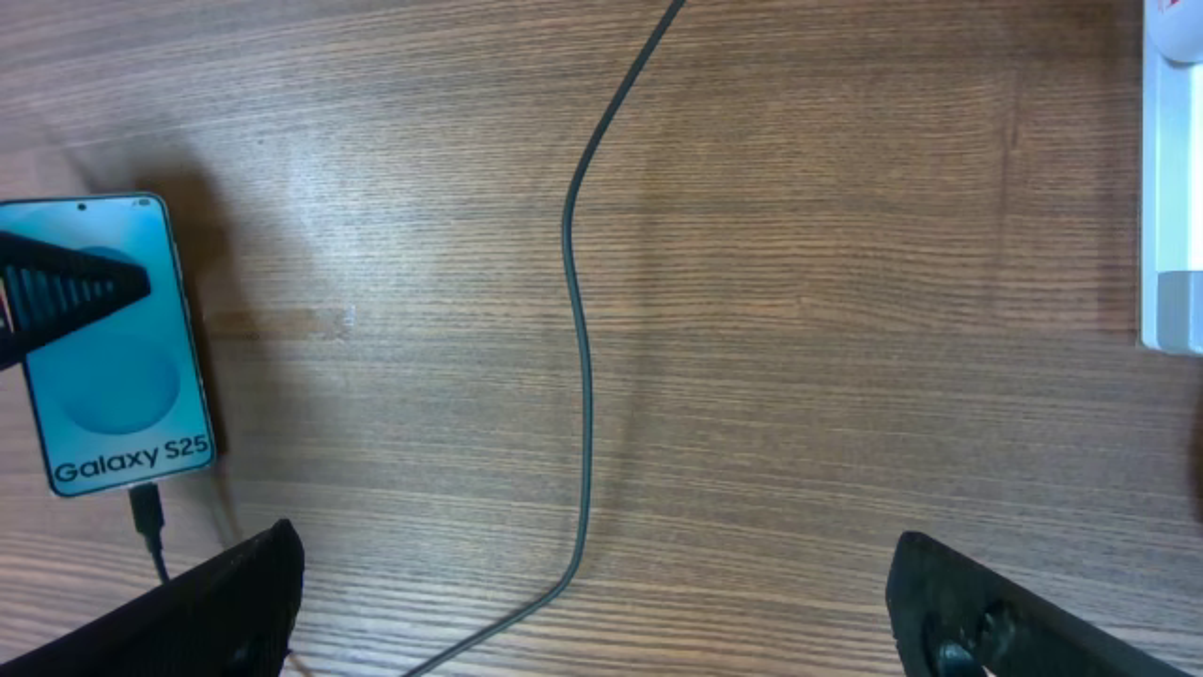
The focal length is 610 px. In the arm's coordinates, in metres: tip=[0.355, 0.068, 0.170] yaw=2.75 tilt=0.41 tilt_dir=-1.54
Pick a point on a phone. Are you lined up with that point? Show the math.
Phone: at (115, 386)
Where the gripper would land: (668, 394)
Gap right in the picture ≈ -0.264 m
Gap up in the picture ≈ -0.002 m
Picture right, in the arm's axes = (cos(yaw), sin(yaw)) = (cos(2.75), sin(2.75)) = (-0.924, 0.382)
Picture up, in the arm's axes = (-sin(yaw), cos(yaw)) = (-0.382, -0.924)
Move = gap right × picture right + gap up × picture up = -0.264 × (-0.924, 0.382) + (-0.002) × (-0.382, -0.924) = (0.245, -0.099) m
Goal = tip + move = (0.355, 0.068) + (0.245, -0.099) = (0.600, -0.031) m
Distance to move = √(0.245² + (-0.099)²) = 0.264 m
Lined up (within 0.02 m)? 0.264 ≥ 0.02, so no
